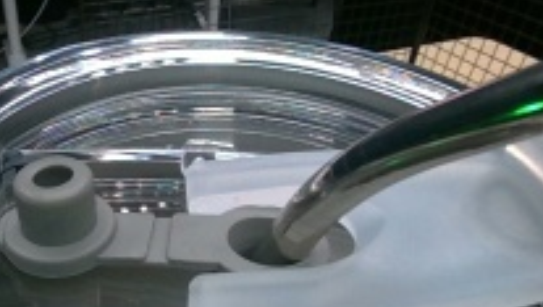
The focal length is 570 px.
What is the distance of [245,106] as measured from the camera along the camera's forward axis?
159 millimetres

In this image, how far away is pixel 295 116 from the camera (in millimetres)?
162

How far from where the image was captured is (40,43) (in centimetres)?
208.4

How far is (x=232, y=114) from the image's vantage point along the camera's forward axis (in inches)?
6.20
